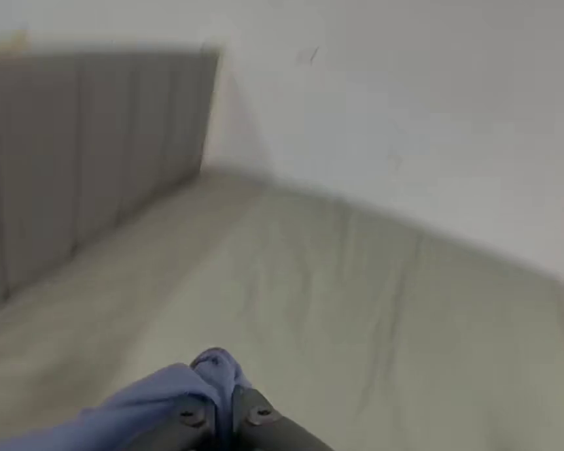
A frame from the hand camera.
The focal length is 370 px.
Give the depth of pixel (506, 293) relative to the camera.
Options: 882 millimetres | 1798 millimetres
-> 882 millimetres
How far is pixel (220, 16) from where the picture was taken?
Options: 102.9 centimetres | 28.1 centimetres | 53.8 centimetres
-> 102.9 centimetres
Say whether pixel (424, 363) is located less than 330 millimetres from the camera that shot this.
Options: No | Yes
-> No
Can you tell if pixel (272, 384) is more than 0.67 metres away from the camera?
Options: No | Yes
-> No
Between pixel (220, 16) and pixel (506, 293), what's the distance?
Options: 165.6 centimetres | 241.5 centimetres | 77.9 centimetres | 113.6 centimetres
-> 113.6 centimetres
